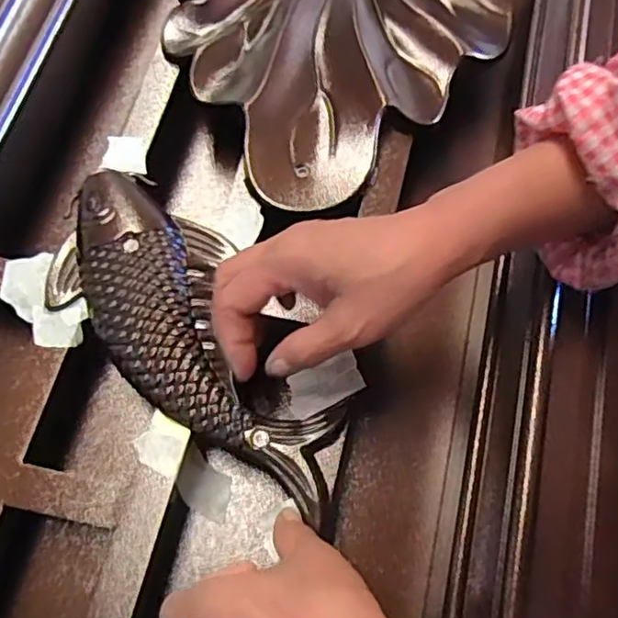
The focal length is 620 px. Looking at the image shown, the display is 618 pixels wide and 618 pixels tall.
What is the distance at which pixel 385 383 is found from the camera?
1.409 ft

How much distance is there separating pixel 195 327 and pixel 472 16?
0.333 m

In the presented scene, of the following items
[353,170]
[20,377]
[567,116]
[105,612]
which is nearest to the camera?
[567,116]

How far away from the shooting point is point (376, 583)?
0.386m

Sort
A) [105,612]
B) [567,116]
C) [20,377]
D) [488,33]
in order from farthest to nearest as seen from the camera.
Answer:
[488,33]
[20,377]
[105,612]
[567,116]

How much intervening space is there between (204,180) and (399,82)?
6.57 inches

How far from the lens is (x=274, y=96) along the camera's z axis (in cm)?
45.7

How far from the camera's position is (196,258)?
420 mm

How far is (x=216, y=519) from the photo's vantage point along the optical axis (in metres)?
0.397

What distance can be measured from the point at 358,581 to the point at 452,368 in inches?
8.02

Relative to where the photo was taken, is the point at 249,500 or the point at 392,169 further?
the point at 392,169

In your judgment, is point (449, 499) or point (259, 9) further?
point (259, 9)

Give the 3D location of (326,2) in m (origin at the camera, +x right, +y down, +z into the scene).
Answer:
(0.014, -0.245, 0.511)

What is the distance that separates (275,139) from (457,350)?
198mm

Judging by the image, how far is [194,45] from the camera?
0.491 m

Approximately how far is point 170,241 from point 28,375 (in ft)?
0.401

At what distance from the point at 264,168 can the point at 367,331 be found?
17.9 centimetres

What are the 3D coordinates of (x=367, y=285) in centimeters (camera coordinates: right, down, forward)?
(2.9, -1.2, 30.5)

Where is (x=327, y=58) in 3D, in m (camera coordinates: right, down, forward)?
(0.014, -0.188, 0.478)

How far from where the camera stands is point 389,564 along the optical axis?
15.36 inches

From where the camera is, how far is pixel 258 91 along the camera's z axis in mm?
455

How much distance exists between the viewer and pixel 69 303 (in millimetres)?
410

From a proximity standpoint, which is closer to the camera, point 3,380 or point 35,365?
point 35,365
